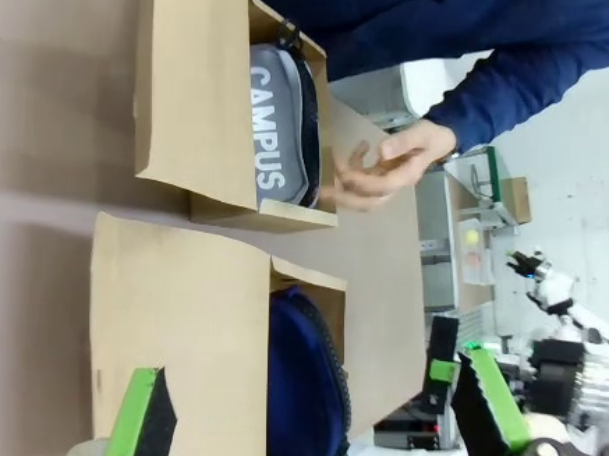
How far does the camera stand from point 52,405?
345mm

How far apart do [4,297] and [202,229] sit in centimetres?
24.1

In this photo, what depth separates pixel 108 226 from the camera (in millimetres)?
329

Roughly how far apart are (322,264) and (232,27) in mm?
403

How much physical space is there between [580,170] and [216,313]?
336.1cm

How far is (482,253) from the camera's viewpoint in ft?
7.845

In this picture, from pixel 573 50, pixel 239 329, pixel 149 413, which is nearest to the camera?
pixel 149 413

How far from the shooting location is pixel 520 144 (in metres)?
3.341

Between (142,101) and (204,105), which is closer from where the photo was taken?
(142,101)

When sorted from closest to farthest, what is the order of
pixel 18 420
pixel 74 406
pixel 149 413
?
1. pixel 149 413
2. pixel 18 420
3. pixel 74 406

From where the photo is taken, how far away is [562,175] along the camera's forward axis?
3162 mm

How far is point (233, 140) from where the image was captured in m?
0.447

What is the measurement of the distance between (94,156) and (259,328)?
215 millimetres

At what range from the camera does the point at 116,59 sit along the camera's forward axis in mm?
443

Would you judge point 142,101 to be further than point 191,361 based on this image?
No

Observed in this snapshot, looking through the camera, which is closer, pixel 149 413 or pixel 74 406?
pixel 149 413

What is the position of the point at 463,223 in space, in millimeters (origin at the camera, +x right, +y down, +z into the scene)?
(713, -21, 2196)

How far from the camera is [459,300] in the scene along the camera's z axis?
7.043ft

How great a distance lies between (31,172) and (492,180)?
2040 millimetres

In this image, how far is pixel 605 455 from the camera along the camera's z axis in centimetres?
8.4

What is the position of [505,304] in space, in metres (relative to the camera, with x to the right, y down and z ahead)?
(1.290, 0.484, 3.051)

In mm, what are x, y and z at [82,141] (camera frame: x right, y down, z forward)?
(-190, -76, 404)

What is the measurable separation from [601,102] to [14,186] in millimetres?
3649
